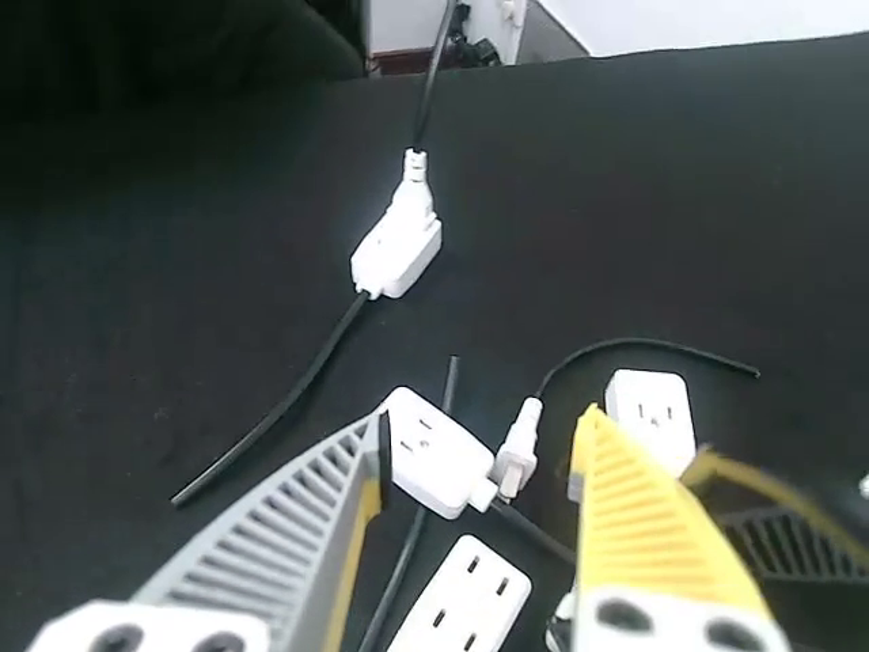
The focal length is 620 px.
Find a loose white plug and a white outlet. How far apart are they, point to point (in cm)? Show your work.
Loose white plug: pixel (516, 448), depth ≈ 24.1 cm
White outlet: pixel (433, 457), depth ≈ 23.5 cm
Gap across the image ≈ 3.3 cm
Depth gap = 24.1 - 23.5 = 0.6 cm
Distance = √(gap across the image² + depth gap²) = √(3.3² + 0.6²) = 3.4 cm
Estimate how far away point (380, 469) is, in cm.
11.3
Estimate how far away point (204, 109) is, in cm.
40.7
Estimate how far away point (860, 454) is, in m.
0.270
